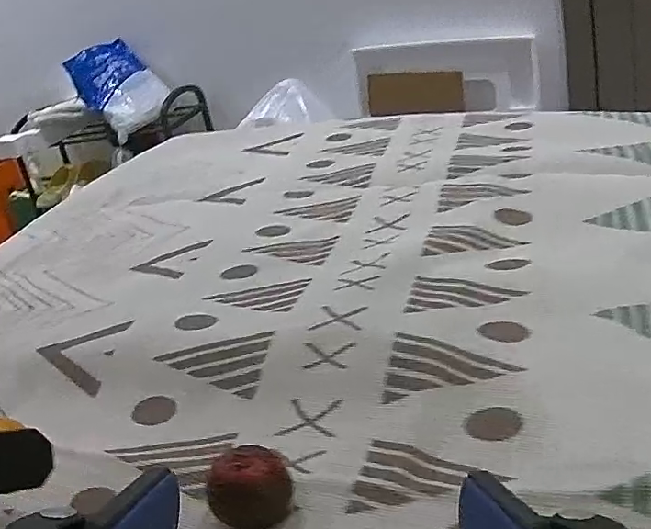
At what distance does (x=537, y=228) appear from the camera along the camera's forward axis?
313 millimetres

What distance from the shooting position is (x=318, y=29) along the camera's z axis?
5.671ft

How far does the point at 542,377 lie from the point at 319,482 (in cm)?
8.3

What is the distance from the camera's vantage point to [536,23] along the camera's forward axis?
152.4 centimetres

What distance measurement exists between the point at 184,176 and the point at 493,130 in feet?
0.71

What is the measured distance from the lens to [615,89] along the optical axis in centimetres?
152.3

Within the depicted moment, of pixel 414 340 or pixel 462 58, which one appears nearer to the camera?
pixel 414 340

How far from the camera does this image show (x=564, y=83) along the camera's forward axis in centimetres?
156.4

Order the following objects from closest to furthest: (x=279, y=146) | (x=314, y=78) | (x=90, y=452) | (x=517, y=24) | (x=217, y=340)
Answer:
(x=90, y=452)
(x=217, y=340)
(x=279, y=146)
(x=517, y=24)
(x=314, y=78)

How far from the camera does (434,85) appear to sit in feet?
5.40

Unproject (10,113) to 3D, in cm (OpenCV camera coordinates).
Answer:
(-111.0, -55.2, 221.6)

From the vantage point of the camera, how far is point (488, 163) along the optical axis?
15.29 inches

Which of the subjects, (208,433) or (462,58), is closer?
(208,433)

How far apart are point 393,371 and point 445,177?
0.575 ft

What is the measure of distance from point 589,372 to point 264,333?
0.12 meters

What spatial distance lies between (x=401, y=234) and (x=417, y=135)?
0.482 ft

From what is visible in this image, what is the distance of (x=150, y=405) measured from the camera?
0.26m

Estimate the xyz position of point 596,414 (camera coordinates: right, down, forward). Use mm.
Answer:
(87, 47, 203)

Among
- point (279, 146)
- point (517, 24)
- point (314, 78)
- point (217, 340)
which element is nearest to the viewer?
point (217, 340)

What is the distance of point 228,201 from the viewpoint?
415 mm

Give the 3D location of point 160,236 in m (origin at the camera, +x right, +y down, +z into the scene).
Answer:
(-0.096, -0.017, 0.394)

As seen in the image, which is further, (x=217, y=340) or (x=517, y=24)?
(x=517, y=24)

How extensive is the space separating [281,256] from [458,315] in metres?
0.11
